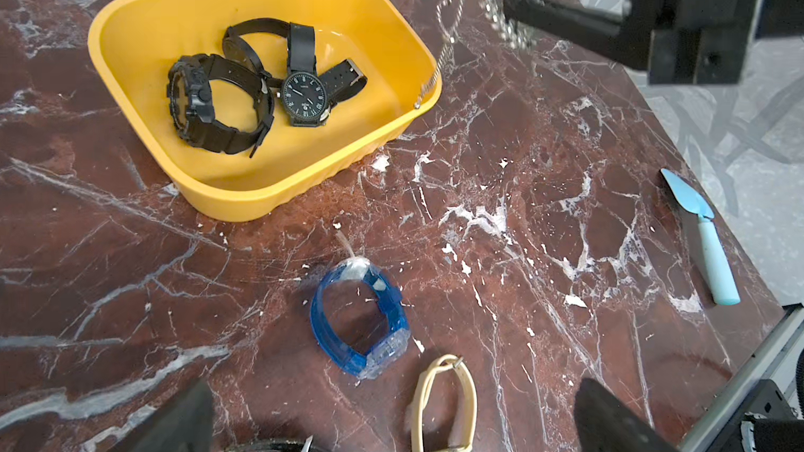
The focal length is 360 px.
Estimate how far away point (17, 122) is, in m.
0.239
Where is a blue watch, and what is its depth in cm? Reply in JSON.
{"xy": [365, 366], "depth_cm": 23.3}
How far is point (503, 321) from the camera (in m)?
0.329
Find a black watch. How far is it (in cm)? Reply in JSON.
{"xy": [202, 131], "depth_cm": 25.1}
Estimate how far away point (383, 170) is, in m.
0.345
